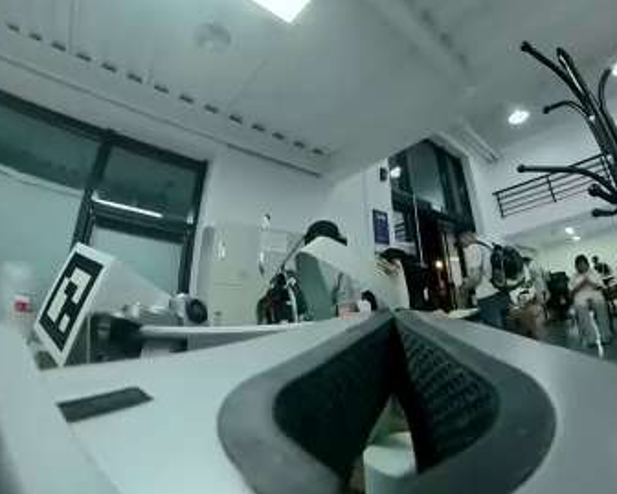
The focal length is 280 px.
camera range to the spot at pixel (267,157) (feet) = 9.1
camera-to-spot at pixel (250,309) distance (feet) = 6.8
the spot at pixel (560,278) to the spot at pixel (199,274) straight line (feet) = 16.6
the spot at pixel (162,197) range from camera (feet) = 8.5
larger camera distance the spot at pixel (199,274) or the spot at pixel (368,142) = spot at pixel (368,142)
